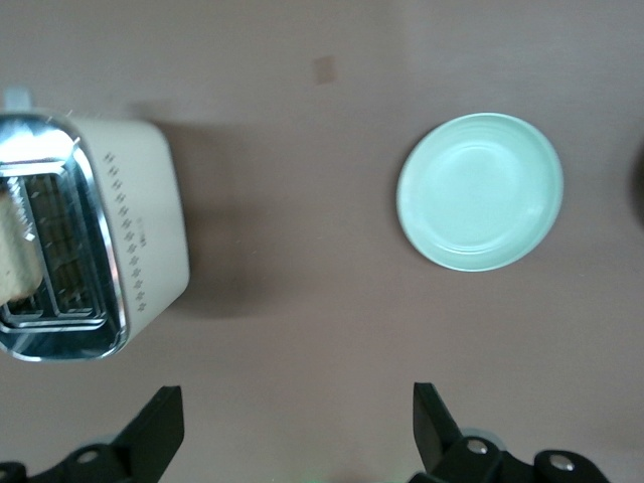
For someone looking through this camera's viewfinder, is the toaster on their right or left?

left

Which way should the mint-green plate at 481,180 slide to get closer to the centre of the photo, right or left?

left

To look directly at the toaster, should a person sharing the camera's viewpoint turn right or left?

left

